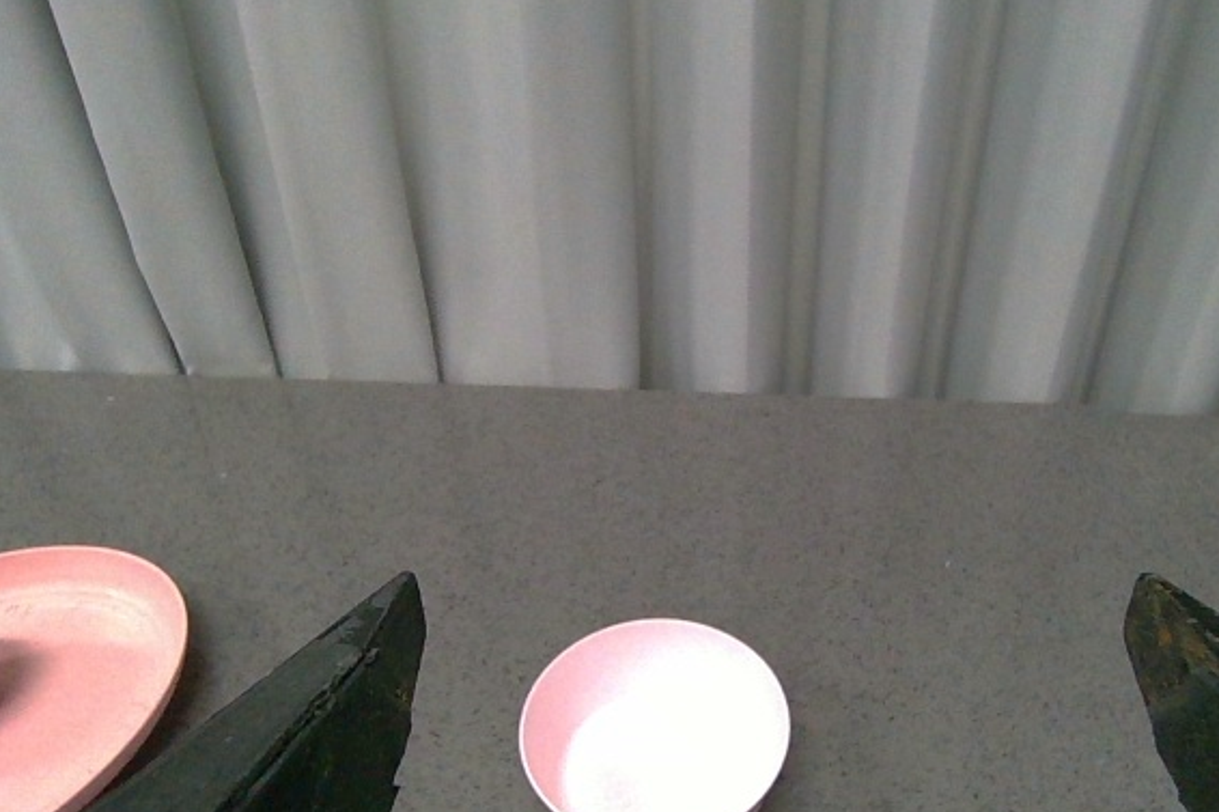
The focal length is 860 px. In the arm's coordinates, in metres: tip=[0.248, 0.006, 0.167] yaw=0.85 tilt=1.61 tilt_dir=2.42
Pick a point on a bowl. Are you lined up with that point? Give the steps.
Bowl: at (655, 744)
Going straight down, the gripper lands: below the picture
Gap right in the picture ≈ -0.030 m
Gap up in the picture ≈ 0.220 m
Picture right, in the arm's axes = (cos(yaw), sin(yaw)) = (cos(0.85), sin(0.85)) = (0.660, 0.751)
Picture up, in the arm's axes = (-sin(yaw), cos(yaw)) = (-0.751, 0.660)
Move = gap right × picture right + gap up × picture up = -0.030 × (0.660, 0.751) + 0.220 × (-0.751, 0.660) = (-0.185, 0.123) m
Target = tip + move = (0.248, 0.006) + (-0.185, 0.123) = (0.063, 0.129) m
Length of the move = √((-0.185)² + 0.123²) = 0.222 m
Lined up (within 0.02 m)? 0.222 ≥ 0.02, so no
